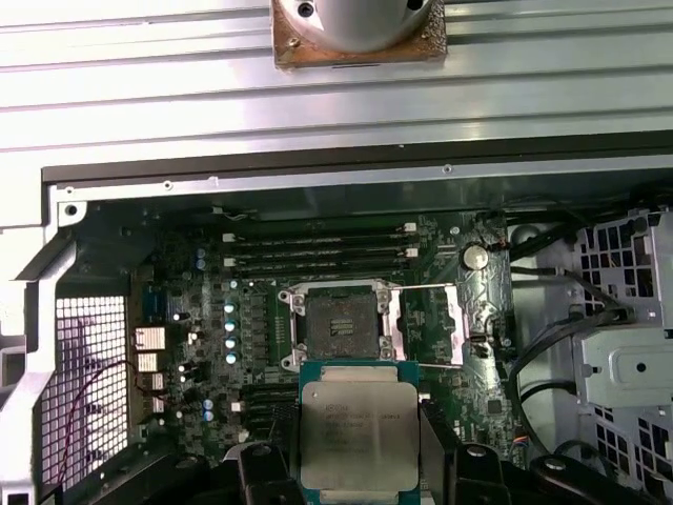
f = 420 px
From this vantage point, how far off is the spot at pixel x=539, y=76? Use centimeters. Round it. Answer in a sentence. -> The distance from the camera to the spot at pixel x=539, y=76 is 38 cm.
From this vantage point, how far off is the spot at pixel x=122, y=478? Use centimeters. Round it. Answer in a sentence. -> The distance from the camera to the spot at pixel x=122, y=478 is 29 cm.
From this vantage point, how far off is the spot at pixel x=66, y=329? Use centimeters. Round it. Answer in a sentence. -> The distance from the camera to the spot at pixel x=66, y=329 is 25 cm.
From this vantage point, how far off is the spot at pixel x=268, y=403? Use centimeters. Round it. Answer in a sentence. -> The distance from the camera to the spot at pixel x=268, y=403 is 34 cm.
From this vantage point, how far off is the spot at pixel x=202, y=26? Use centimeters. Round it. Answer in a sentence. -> The distance from the camera to the spot at pixel x=202, y=26 is 39 cm.
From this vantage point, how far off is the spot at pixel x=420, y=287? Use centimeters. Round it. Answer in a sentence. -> The distance from the camera to the spot at pixel x=420, y=287 is 35 cm.
